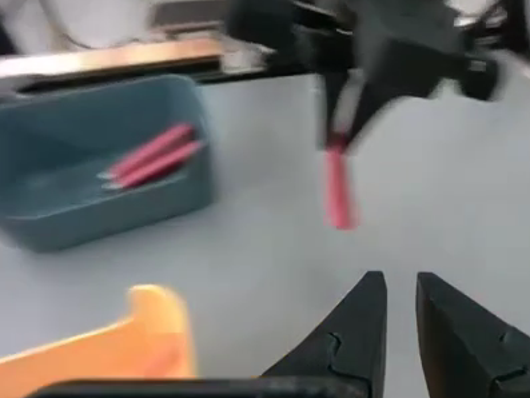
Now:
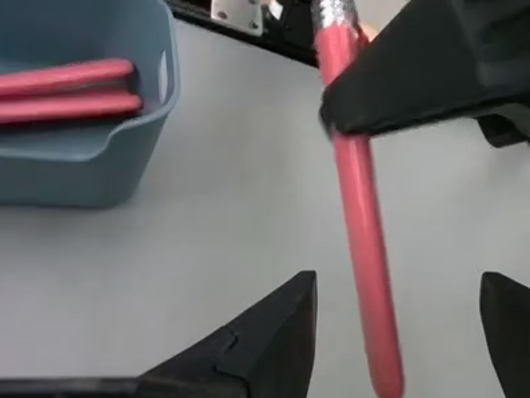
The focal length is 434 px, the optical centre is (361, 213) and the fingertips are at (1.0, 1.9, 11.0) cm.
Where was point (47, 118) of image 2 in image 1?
[160, 169]
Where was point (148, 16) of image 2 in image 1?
[185, 92]
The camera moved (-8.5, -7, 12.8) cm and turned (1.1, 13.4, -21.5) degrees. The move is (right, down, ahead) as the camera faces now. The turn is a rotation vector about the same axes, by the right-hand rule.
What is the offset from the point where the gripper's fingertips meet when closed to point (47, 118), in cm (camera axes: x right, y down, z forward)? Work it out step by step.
Same point in image 1: (160, 169)
Lens distortion: small
Without the rotation = (160, 169) rotated by (-1.1, -13.4, 21.5) degrees = (58, 70)
Disparity in y = 70 - 118 = -48 px
Pixels from centre = 70 - 213 = -143 px
Depth = (focal length * move down - pixels from centre * move ahead) / disparity = (434 * (-7) - (-143) * 12.8) / (-48) = (-3038 - (-1830.4)) / (-48) = -1207.6 / (-48) = 25.2 cm
Right of the camera ~ -18.5 cm
Down from the camera ~ -5.6 cm
From the fingertips = (right, down, depth) - fingertips = (-18.5, -5.6, 25.2) - (1.0, 1.9, 11.0) = (-19.5, -7.5, 14.2) cm
Is that point where the fingertips would close? no
